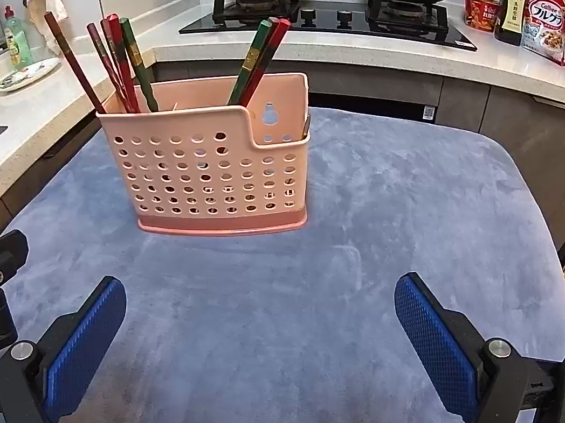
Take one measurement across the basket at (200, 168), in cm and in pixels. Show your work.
True size ~ 15.8 cm
Edge pixels: (201, 78), (211, 235)
Size in the image = sqrt((211 - 201)**2 + (235 - 78)**2) = 157 px
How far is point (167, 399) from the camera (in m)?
0.215
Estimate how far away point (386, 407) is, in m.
0.199
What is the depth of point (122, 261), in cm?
32.0
